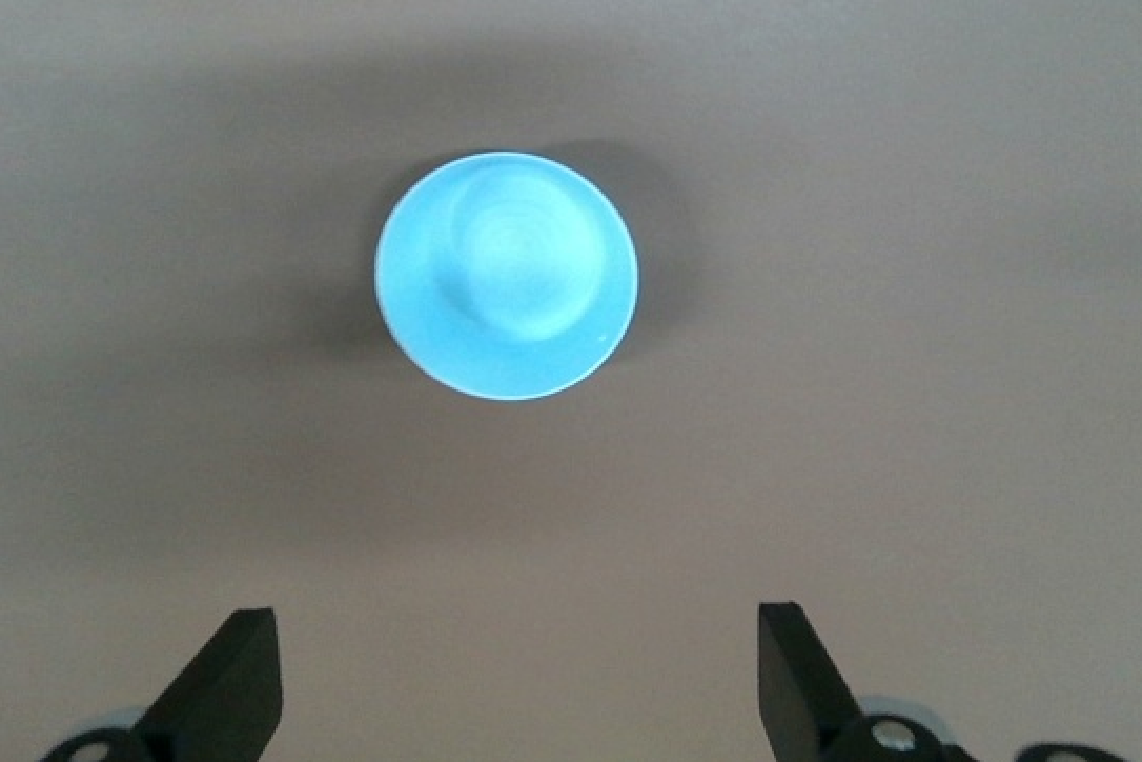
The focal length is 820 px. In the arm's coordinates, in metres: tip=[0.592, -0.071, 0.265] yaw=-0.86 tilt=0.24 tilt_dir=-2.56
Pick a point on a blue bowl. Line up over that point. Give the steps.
Blue bowl: pixel (505, 255)
Going straight down, the gripper lands at: (562, 257)
Offset right in the picture ≈ -0.028 m
Offset up in the picture ≈ 0.001 m
Picture right, in the arm's axes = (cos(yaw), sin(yaw)) = (cos(-0.86), sin(-0.86)) = (0.652, -0.758)
Picture up, in the arm's axes = (-sin(yaw), cos(yaw)) = (0.758, 0.652)
Move = offset right * picture right + offset up * picture up = -0.028 * (0.652, -0.758) + 0.001 * (0.758, 0.652) = (-0.017, 0.022) m
New position = tip + move = (0.592, -0.071) + (-0.017, 0.022) = (0.575, -0.049) m
Length of the move = sqrt((-0.017)^2 + 0.022^2) = 0.028 m
Already lined up (within 0.02 m)? 0.028 >= 0.02, so no
